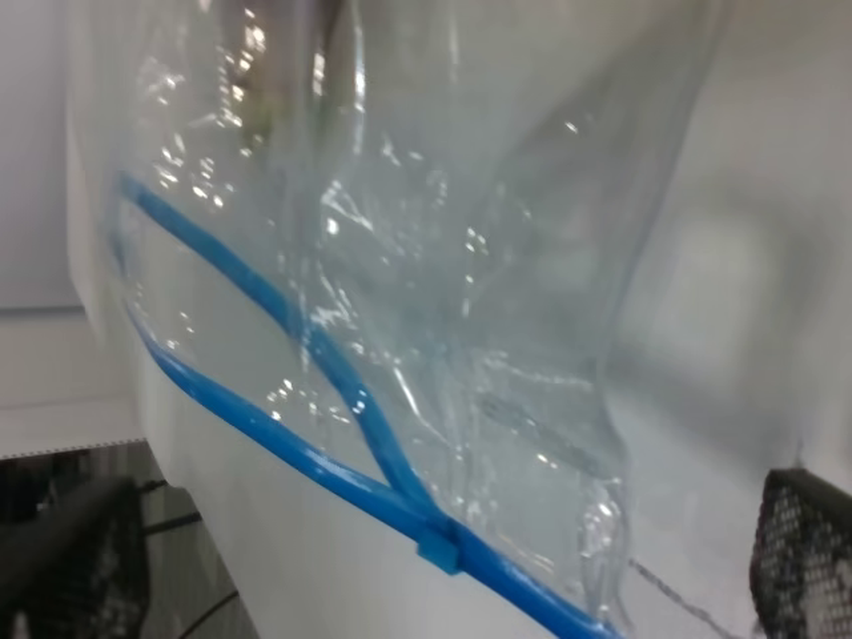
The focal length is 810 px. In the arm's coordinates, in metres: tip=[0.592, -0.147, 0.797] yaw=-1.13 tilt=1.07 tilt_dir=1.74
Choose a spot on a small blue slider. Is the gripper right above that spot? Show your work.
Small blue slider: pixel (439, 549)
Going straight down, the gripper lands at: (745, 452)
Error right in the picture ≈ -0.047 m
Error up in the picture ≈ -0.030 m
Picture right, in the arm's axes = (cos(yaw), sin(yaw)) = (cos(-1.13), sin(-1.13)) = (0.427, -0.904)
Picture up, in the arm's axes = (-sin(yaw), cos(yaw)) = (0.904, 0.427)
Move = error right × picture right + error up × picture up = -0.047 × (0.427, -0.904) + (-0.030) × (0.904, 0.427) = (-0.047, 0.030) m
Target = tip + move = (0.592, -0.147) + (-0.047, 0.030) = (0.545, -0.117) m
Length of the move = √((-0.047)² + 0.030²) = 0.056 m
Lined up (within 0.02 m)? 0.056 ≥ 0.02, so no
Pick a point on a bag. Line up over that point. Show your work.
Bag: pixel (439, 266)
Going straight down, the gripper lands at: (745, 452)
Error right in the picture ≈ -0.107 m
Error up in the picture ≈ 0.027 m
Picture right, in the arm's axes = (cos(yaw), sin(yaw)) = (cos(-1.13), sin(-1.13)) = (0.427, -0.904)
Picture up, in the arm's axes = (-sin(yaw), cos(yaw)) = (0.904, 0.427)
Move = error right × picture right + error up × picture up = -0.107 × (0.427, -0.904) + 0.027 × (0.904, 0.427) = (-0.021, 0.108) m
Target = tip + move = (0.592, -0.147) + (-0.021, 0.108) = (0.571, -0.039) m
Length of the move = √((-0.021)² + 0.108²) = 0.110 m
Already lined up (within 0.02 m)? 0.110 ≥ 0.02, so no
